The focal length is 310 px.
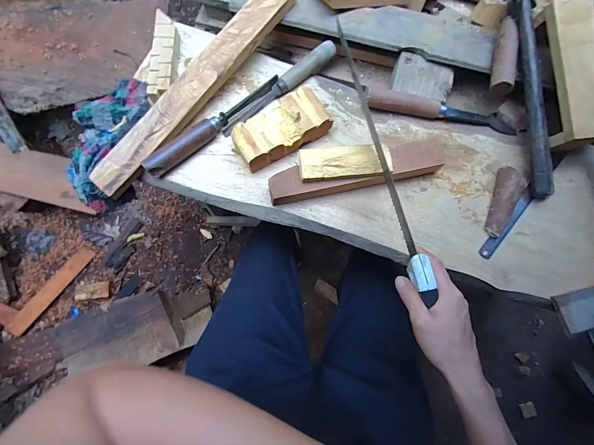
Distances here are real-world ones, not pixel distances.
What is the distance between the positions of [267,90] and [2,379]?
120.1 centimetres

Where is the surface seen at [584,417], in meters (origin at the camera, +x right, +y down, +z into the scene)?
(0.905, 0.615, 0.965)

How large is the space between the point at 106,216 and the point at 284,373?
100.8 centimetres

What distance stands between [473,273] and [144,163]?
51.4cm

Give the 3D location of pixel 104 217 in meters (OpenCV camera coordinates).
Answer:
(-0.716, -0.019, 1.138)

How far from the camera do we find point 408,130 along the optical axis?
51.4cm

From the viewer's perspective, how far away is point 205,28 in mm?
597

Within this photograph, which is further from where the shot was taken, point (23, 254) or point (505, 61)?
point (23, 254)

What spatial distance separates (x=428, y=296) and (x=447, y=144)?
0.940 ft

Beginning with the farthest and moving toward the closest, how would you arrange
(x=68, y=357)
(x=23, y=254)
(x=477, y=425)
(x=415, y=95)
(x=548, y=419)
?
(x=23, y=254) → (x=548, y=419) → (x=68, y=357) → (x=415, y=95) → (x=477, y=425)

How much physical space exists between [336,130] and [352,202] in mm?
128

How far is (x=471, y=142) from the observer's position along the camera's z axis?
0.510 m

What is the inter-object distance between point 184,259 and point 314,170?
0.807 meters

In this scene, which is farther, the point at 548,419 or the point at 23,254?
the point at 23,254

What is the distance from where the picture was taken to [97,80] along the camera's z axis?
881mm

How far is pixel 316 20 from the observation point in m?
0.513

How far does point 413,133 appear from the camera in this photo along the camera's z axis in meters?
0.511

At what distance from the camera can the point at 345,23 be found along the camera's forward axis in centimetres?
51.0

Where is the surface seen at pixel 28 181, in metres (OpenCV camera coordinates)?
(-0.899, -0.136, 1.026)

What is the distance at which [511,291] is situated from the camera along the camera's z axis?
0.449m

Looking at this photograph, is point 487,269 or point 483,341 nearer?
point 487,269

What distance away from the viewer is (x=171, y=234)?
111.0cm

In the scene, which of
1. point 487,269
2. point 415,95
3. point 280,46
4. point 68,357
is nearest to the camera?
point 487,269
